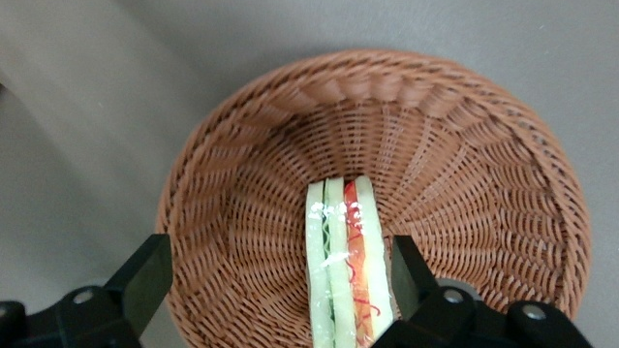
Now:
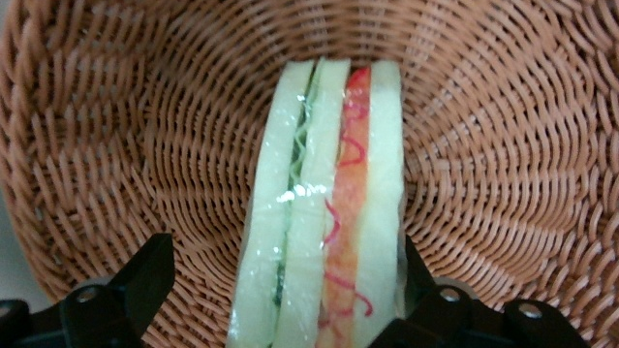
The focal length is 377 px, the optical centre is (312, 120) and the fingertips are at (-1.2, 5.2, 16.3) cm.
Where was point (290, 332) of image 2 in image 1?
[343, 331]
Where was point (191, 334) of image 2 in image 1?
out of view
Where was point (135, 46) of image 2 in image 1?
[222, 187]
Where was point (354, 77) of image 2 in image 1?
[347, 187]
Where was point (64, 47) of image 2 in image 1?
[191, 201]
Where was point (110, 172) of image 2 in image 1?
[212, 262]
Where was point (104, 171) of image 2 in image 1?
[209, 263]
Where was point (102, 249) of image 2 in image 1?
[215, 313]
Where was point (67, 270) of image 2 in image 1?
[199, 329]
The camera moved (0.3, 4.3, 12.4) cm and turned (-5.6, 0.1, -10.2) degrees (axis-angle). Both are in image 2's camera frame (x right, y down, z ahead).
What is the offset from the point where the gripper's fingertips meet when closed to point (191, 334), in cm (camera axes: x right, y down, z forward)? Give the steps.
In image 1: out of view, so can't triangulate
Estimated depth ≈ 20.2 cm
Right of the camera ≈ -6.6 cm
Down from the camera ≈ 11.6 cm
Offset = (right, down, depth) − fingertips = (-6.6, 11.6, 20.2) − (-1.2, 5.2, 16.3) = (-5.4, 6.4, 3.9) cm
Between the fingers? no
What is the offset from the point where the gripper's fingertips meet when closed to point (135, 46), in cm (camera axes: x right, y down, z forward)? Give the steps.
In image 1: (222, 187)
Lens distortion: small
Corrected for the turn = (222, 187) rotated by (5.6, -0.1, 10.2) degrees = (215, 133)
Disparity in y = 133 − 46 = 87 px
Pixels from centre = 133 − 120 = 13 px
Depth = (focal length × move down − pixels from centre × move ahead) ÷ disparity = (377 × 4.3 − 13 × 12.4) ÷ 87 = (1621.1 − 161.2) ÷ 87 = 1459.9 ÷ 87 = 16.8 cm
Right of the camera = (x − centre x) × depth ÷ focal length = (135 − 312) × 16.8 ÷ 377 = -7.9 cm
Down from the camera = (y − centre y) × depth ÷ focal length = (46 − 120) × 16.8 ÷ 377 = -3.3 cm
Offset = (right, down, depth) − fingertips = (-7.9, -3.3, 16.8) − (-1.2, 5.2, 16.3) = (-6.7, -8.5, 0.5) cm
Between the fingers? no
